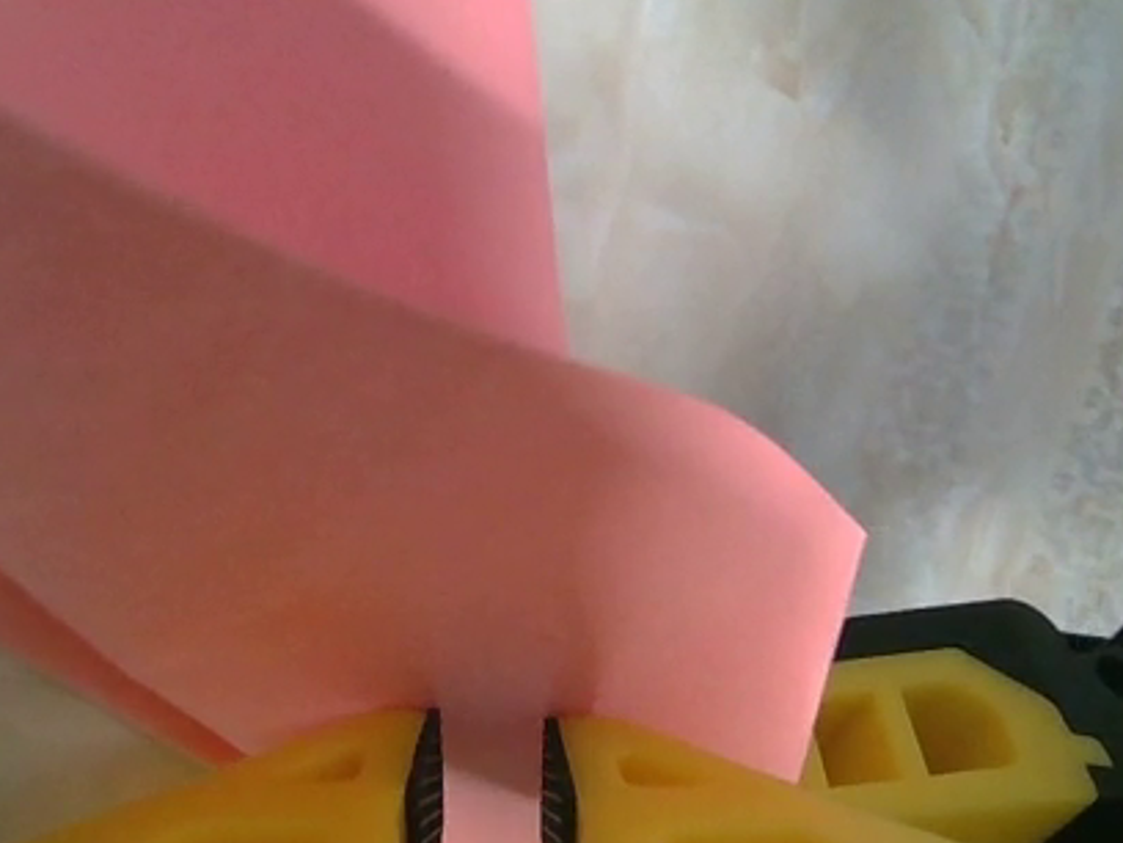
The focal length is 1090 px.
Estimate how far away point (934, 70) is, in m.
0.17
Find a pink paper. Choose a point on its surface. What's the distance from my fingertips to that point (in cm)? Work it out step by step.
Where the fingertips would meet: at (494, 765), depth ≈ 9.4 cm
Pink paper: at (304, 500), depth ≈ 8.4 cm
Forward = object depth - fingertip depth = 8.4 - 9.4 = -1.0 cm
Right of the fingertips ≈ -1.5 cm
Down from the fingertips ≈ -2.4 cm
Total distance = √(forward² + right² + down²) = √((-1.0)² + (-1.5)² + (-2.4)²) = 3.0 cm
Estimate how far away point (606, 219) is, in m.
0.12
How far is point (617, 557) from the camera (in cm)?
9.6
